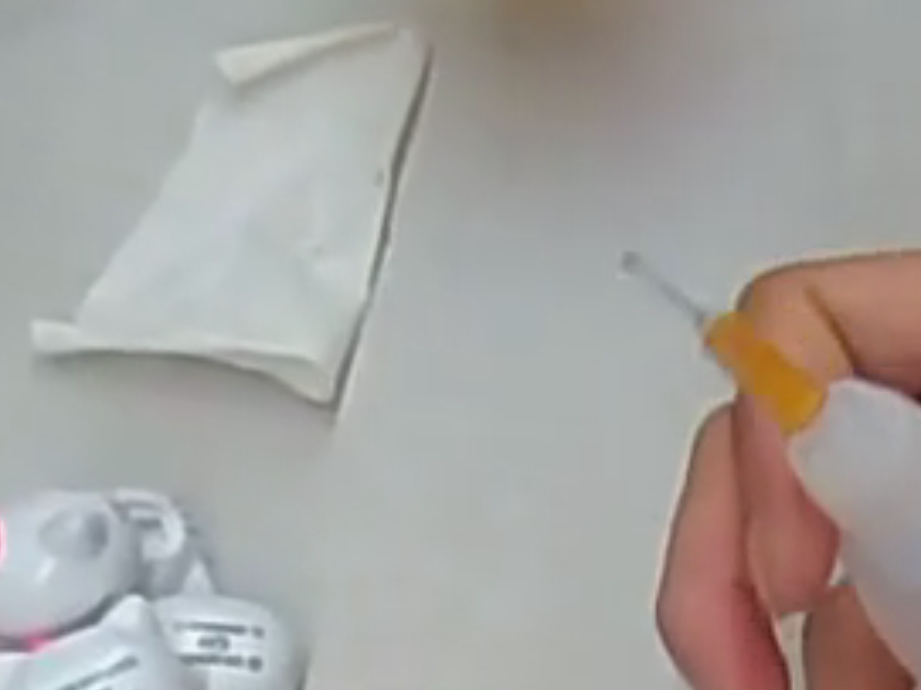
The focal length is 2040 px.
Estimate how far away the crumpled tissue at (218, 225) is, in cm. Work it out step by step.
Edges: (396, 26), (304, 402)
Real size ≈ 6.5 cm
Size in the image = √((396 − 304)² + (402 − 26)²) = 387 px
Distance = focal length × real size / size in the image = 2040 × 6.5 / 387 = 34.3 cm
